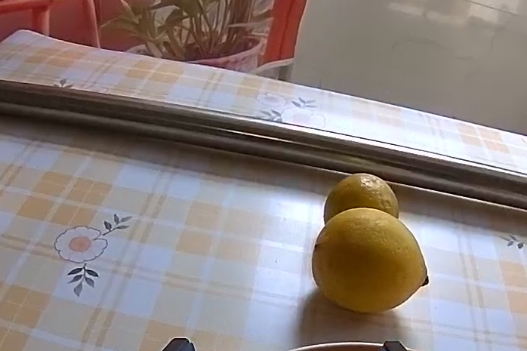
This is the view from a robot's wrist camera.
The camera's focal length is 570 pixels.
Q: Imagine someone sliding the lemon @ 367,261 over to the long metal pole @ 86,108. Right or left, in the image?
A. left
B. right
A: A
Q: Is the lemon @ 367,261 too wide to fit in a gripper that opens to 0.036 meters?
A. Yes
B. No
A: A
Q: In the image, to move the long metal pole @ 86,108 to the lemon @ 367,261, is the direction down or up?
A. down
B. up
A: A
